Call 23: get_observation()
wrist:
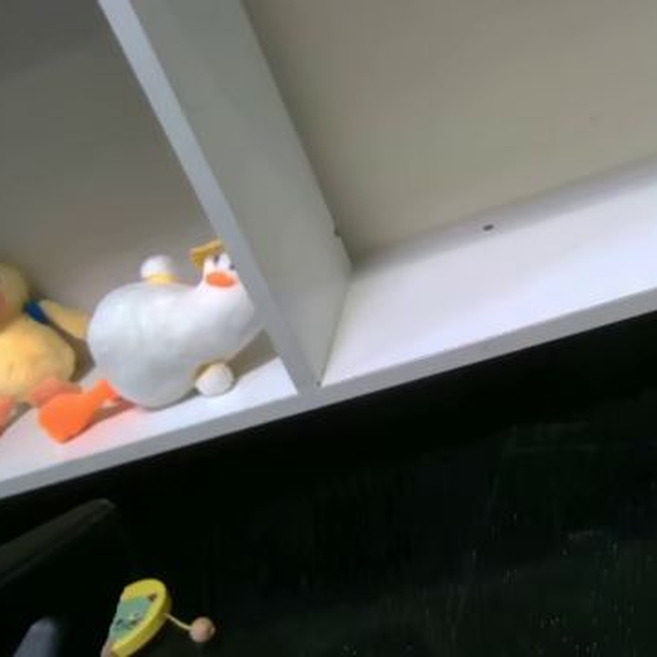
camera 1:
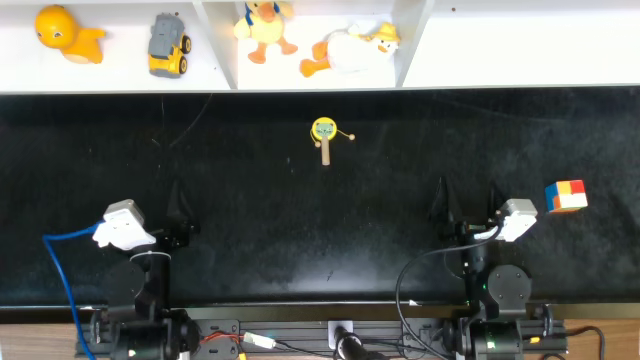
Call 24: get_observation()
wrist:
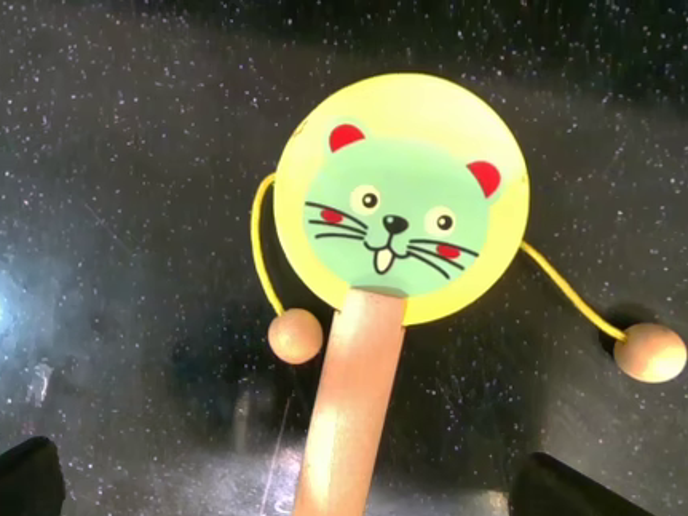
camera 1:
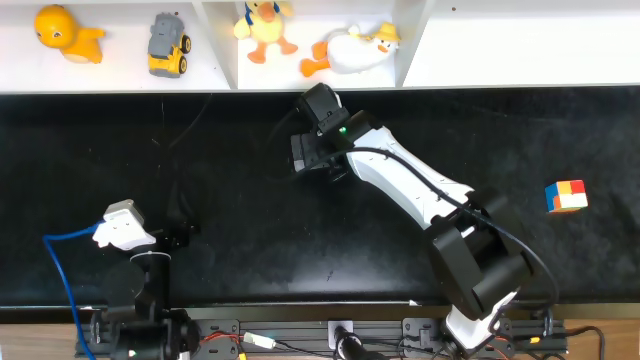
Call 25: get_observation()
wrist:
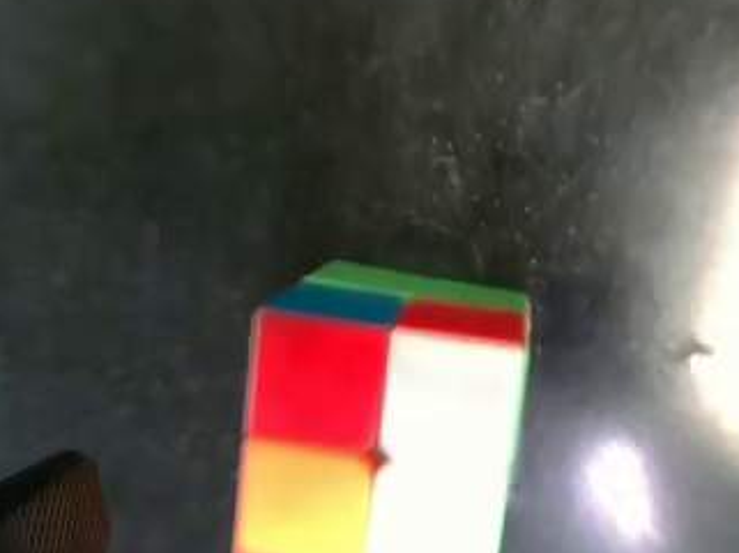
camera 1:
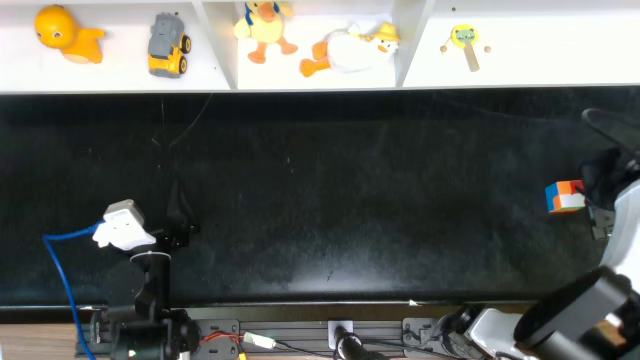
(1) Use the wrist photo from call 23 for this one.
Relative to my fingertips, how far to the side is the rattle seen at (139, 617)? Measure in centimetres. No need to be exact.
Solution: Left: 15 cm.
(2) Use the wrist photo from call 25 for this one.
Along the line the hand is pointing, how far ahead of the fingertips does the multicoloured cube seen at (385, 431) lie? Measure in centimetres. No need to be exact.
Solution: ~3 cm.
